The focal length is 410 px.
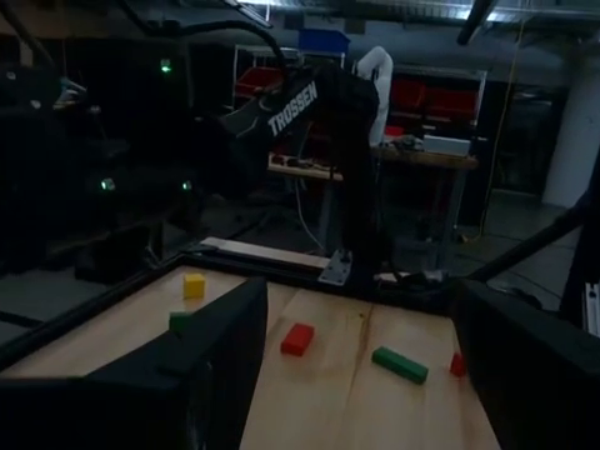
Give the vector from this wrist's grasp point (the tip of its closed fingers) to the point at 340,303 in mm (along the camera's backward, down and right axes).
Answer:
(-619, 121, 56)

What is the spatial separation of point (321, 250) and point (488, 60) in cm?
318.9

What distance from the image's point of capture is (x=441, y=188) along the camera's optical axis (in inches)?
120.49

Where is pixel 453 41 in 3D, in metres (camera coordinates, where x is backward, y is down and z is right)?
(-4.597, -2.137, 1.787)

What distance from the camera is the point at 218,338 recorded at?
0.073m

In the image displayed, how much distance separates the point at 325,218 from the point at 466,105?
1597 mm

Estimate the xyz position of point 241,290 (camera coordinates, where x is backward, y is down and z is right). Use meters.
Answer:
(-0.099, 0.016, -0.014)

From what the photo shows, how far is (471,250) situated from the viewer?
3620 millimetres

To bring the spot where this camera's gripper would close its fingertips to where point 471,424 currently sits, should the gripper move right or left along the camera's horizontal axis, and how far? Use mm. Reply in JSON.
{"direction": "right", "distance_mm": 182}

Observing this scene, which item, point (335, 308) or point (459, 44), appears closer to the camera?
point (335, 308)

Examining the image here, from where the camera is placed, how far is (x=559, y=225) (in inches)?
25.06

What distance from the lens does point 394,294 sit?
74.0 centimetres

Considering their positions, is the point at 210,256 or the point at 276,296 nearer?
the point at 276,296

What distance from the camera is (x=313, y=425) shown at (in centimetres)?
43.5

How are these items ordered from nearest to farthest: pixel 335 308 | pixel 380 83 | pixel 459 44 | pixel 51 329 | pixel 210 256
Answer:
pixel 51 329 < pixel 335 308 < pixel 210 256 < pixel 380 83 < pixel 459 44

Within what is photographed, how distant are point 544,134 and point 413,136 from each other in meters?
3.080

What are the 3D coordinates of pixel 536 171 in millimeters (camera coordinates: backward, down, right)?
(-4849, -666, 2966)

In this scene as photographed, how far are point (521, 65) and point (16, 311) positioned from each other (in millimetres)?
5293

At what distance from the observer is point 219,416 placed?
0.074m

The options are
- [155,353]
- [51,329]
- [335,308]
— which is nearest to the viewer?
[155,353]

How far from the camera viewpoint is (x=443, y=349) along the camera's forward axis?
0.604m

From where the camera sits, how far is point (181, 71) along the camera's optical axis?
30.7 centimetres

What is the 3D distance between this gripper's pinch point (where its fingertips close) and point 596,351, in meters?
0.055

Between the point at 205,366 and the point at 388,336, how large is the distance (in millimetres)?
602

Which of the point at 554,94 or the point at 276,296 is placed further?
the point at 554,94

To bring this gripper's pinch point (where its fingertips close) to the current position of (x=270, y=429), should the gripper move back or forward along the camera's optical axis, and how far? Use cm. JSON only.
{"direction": "forward", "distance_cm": 31.8}

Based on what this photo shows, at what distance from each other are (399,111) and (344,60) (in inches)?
26.77
